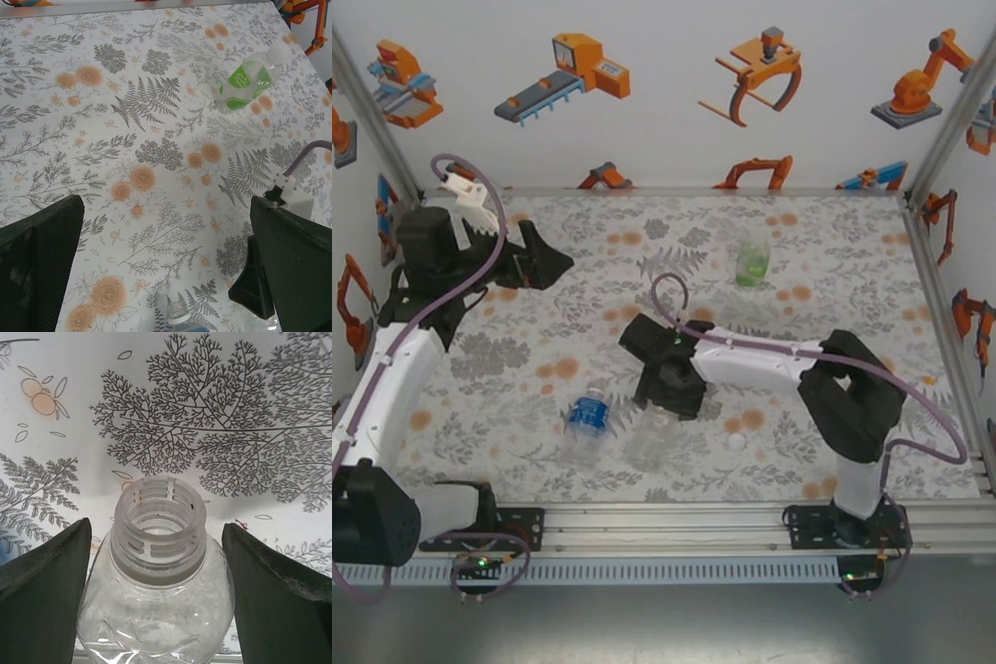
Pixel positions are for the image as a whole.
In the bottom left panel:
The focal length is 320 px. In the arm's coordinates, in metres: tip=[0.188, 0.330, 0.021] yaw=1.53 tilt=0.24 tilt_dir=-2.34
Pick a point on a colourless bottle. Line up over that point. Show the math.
Colourless bottle: at (157, 619)
Where the gripper would land: (156, 527)
Error right in the image ≈ 0.009 m
Error up in the image ≈ 0.000 m
Image right, in the arm's axes = (cos(yaw), sin(yaw)) = (cos(1.53), sin(1.53)) = (0.041, 0.999)
Image up, in the arm's axes = (-sin(yaw), cos(yaw)) = (-0.999, 0.041)
Move = error right × image right + error up × image up = 0.009 × (0.041, 0.999) + 0.000 × (-0.999, 0.041) = (0.000, 0.009) m
Goal = tip + move = (0.188, 0.330) + (0.000, 0.009) = (0.188, 0.339) m
Distance to move = √(0.000² + 0.009²) = 0.009 m
Lined up before moving (within 0.02 m)? 0.009 < 0.02, so yes
